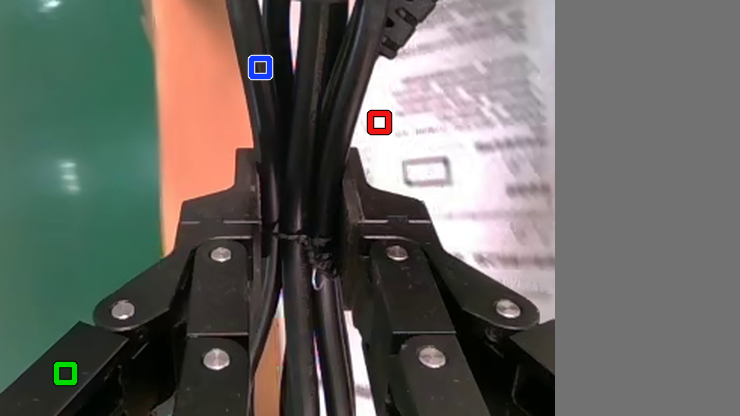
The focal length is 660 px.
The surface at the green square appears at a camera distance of 9.4 centimetres.
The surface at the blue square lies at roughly 13.4 centimetres from the camera.
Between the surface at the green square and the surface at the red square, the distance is 20.9 centimetres.
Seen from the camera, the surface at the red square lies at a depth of 28.0 centimetres.
